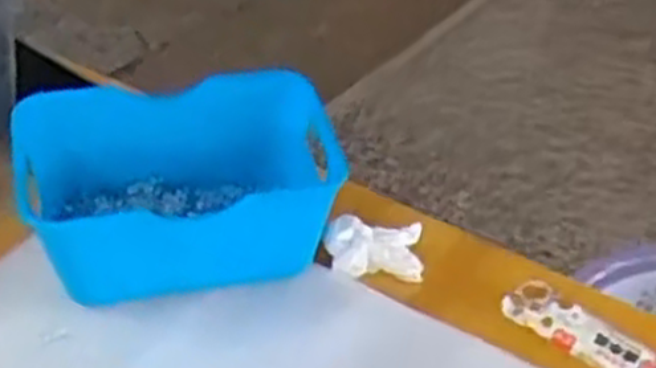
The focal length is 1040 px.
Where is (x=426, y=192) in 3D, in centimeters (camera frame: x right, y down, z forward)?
(12.3, 1.1, 130.0)

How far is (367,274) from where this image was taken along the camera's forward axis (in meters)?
0.557

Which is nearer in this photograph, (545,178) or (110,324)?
(110,324)

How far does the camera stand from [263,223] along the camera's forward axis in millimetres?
498

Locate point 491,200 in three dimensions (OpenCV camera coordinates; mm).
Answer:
(209, 21, 1325)

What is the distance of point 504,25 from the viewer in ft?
4.818

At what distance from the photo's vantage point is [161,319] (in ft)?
1.628

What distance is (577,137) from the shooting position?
1.418 metres

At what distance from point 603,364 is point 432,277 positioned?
0.099m

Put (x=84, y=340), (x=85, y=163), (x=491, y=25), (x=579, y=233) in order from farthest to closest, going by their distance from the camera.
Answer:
(x=491, y=25), (x=579, y=233), (x=85, y=163), (x=84, y=340)

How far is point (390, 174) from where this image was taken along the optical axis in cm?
130.1

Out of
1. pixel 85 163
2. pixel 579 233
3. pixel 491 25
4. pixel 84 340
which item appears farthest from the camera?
pixel 491 25

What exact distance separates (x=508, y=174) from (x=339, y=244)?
831 millimetres

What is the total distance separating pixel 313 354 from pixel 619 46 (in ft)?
3.930

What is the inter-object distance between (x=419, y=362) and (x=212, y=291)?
0.107m

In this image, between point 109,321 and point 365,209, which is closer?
point 109,321

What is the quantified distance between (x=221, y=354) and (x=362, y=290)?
0.086m

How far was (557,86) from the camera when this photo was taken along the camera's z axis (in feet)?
4.663

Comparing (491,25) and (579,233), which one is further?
(491,25)

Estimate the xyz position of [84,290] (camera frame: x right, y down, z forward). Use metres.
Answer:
(-0.116, 0.051, 0.503)

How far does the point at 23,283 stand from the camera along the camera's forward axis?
0.522 meters

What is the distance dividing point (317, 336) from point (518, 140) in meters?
0.932

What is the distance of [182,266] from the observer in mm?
503
